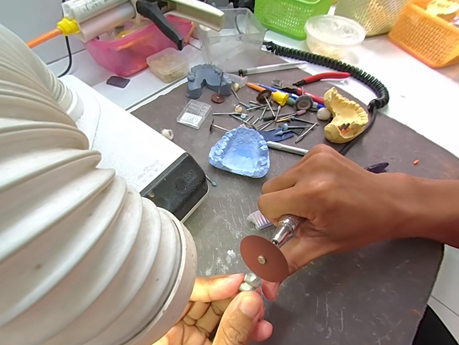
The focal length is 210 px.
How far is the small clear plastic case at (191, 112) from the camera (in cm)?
30.9
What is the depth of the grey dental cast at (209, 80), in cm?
33.6
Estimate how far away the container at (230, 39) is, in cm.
37.6
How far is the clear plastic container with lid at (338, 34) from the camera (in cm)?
40.5
